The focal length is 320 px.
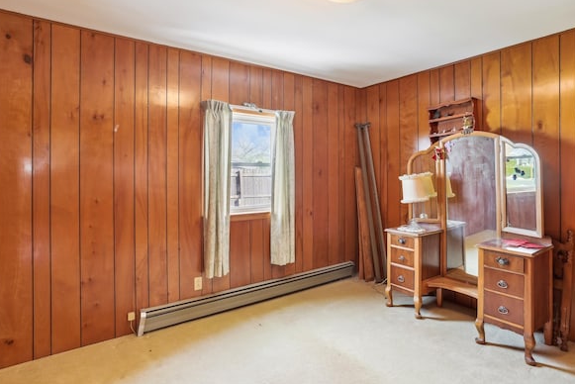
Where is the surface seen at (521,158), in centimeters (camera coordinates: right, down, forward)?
(191, -27, 263)

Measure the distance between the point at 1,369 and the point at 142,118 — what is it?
6.48 feet

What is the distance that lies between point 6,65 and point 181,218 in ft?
5.27

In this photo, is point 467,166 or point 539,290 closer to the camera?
point 539,290

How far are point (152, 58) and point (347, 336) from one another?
109 inches

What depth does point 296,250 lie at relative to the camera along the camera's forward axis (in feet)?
11.9

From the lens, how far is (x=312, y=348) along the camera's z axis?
94.0 inches

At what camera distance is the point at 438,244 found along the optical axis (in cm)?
316

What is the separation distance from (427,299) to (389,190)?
4.13 feet

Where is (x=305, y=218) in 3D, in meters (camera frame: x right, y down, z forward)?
(0.20, 0.30, 3.68)

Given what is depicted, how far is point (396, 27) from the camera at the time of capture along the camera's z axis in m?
2.40

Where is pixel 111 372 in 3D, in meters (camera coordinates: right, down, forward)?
(-1.15, 1.18, 2.11)

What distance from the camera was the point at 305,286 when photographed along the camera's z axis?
3574 millimetres

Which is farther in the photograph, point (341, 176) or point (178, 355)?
point (341, 176)

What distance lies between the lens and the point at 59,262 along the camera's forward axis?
2.33m

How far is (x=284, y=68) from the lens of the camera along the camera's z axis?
335cm

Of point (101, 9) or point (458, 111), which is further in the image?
point (458, 111)

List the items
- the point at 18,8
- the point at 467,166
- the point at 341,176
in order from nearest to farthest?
the point at 18,8, the point at 467,166, the point at 341,176

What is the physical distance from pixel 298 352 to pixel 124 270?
1512mm

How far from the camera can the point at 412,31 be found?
8.10 ft

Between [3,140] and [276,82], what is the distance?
2.33 m

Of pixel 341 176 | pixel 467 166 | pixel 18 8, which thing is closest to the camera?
pixel 18 8

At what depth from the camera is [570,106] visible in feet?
8.14
